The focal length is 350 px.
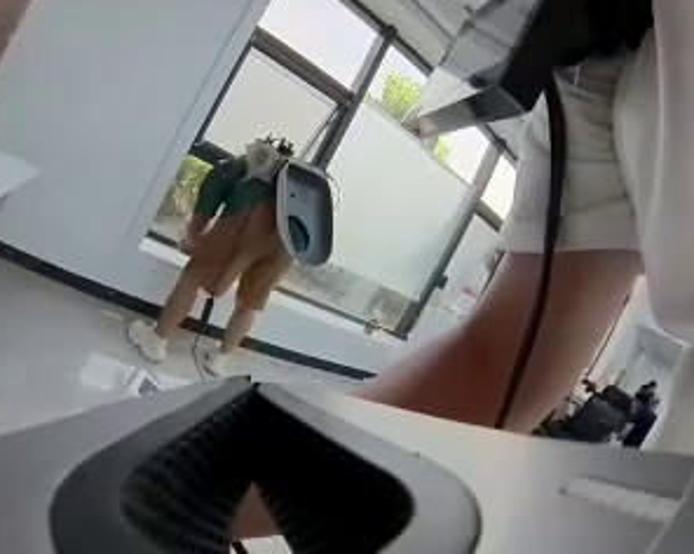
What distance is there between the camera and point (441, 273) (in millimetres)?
3722

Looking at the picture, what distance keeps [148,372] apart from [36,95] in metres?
1.66

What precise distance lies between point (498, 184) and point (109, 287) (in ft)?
12.62

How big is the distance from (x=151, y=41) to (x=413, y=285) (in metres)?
3.09

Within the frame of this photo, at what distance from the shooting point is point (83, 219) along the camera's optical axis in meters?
1.66

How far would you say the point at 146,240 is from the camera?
203.0 centimetres

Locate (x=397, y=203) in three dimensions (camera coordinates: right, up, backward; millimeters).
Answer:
(458, 642, -3141)

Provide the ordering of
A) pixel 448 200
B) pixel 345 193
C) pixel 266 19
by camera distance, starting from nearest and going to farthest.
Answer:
pixel 266 19
pixel 345 193
pixel 448 200

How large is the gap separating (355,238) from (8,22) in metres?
2.85

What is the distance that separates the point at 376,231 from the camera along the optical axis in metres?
3.13

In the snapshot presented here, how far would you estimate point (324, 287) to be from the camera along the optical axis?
307.0 cm

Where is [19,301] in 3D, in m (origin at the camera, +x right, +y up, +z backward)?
(-1.636, -0.198, -1.322)

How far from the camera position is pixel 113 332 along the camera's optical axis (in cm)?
171.5

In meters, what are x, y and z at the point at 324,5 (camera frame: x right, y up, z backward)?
(-0.062, 1.973, -2.153)

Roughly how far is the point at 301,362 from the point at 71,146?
7.646 ft

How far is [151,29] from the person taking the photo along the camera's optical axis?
1.43m

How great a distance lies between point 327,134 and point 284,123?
354mm

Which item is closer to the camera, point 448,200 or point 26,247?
point 26,247

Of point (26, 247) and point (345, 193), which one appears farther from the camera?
point (345, 193)

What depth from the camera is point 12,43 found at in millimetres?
1044

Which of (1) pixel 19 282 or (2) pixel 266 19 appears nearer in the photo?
(1) pixel 19 282

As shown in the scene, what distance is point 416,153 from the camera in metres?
3.06

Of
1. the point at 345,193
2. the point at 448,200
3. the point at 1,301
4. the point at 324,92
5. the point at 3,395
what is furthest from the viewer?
the point at 448,200
